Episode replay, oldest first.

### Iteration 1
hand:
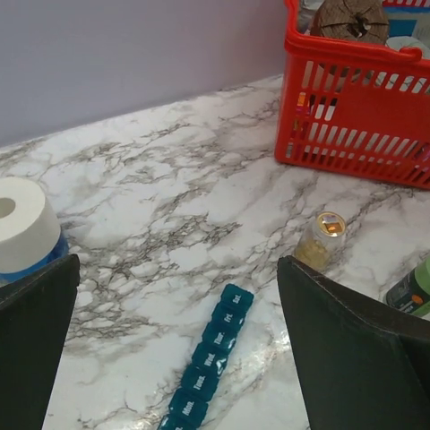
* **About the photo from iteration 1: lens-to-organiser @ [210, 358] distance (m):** 0.410

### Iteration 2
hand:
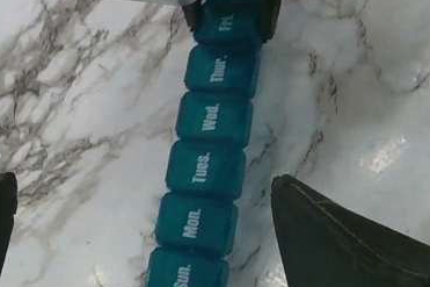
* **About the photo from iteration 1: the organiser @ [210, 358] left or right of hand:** right
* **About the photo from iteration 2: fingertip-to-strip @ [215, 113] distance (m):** 0.106
